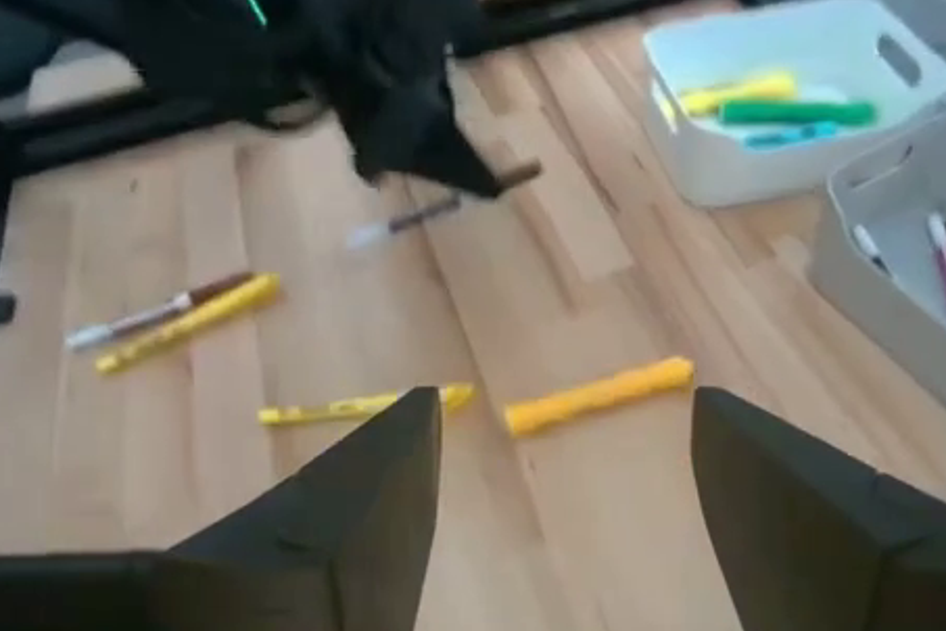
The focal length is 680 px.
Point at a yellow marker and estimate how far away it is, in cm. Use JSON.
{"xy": [251, 295], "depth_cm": 48.6}
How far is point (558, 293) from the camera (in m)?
0.478
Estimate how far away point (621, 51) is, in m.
0.657
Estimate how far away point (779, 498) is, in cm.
7.9
